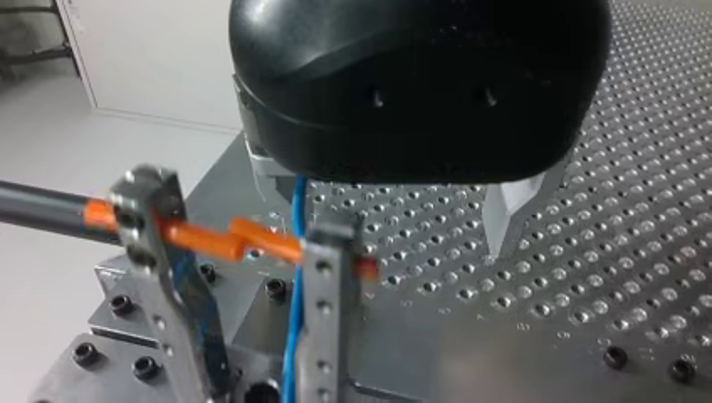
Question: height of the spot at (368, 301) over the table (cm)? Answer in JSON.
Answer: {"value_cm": 0.0}

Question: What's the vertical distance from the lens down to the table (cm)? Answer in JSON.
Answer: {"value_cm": 20.9}

